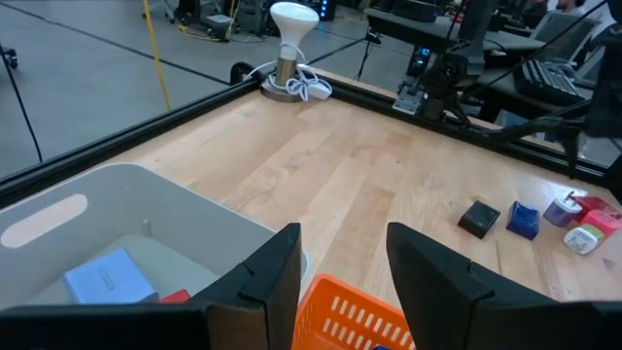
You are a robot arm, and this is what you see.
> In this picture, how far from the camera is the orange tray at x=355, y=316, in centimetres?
about 23.9 cm
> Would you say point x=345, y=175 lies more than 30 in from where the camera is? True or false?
false
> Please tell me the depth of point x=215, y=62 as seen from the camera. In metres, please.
about 3.291 m
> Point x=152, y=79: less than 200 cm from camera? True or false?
false
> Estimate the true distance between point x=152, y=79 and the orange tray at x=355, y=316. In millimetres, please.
about 2981 mm
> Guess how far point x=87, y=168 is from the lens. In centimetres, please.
about 38.0 cm
